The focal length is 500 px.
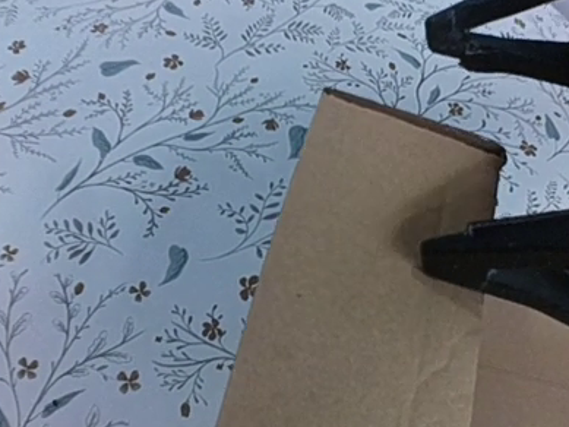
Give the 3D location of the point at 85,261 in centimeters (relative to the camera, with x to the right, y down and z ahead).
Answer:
(-12.5, 2.8, 29.6)

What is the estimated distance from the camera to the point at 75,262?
294 mm

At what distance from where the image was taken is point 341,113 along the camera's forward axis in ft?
0.48

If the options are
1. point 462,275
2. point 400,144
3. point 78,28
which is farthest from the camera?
point 78,28

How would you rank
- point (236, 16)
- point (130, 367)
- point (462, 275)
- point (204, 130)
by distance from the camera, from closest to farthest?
point (462, 275) < point (130, 367) < point (204, 130) < point (236, 16)

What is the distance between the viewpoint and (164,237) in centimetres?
31.2

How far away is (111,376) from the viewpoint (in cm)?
26.3

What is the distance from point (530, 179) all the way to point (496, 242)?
0.33 metres

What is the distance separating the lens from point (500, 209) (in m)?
0.36

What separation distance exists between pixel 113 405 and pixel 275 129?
0.729ft

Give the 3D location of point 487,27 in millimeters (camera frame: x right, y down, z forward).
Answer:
(218, -209, 492)

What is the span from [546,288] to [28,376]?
0.27 m

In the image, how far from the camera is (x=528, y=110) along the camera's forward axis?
43.4 centimetres

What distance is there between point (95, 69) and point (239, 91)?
11.9 centimetres

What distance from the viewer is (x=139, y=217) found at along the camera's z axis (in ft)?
1.04

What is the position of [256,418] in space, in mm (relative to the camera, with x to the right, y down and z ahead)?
(-7, 43, 100)

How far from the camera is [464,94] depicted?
16.74 inches

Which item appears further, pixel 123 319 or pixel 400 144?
pixel 123 319

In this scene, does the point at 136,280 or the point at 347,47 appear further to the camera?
the point at 347,47

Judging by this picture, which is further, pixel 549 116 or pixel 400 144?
pixel 549 116

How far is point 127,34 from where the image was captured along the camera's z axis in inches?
15.66

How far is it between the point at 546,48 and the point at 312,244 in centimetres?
12.1

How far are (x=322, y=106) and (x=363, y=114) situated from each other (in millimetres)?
13
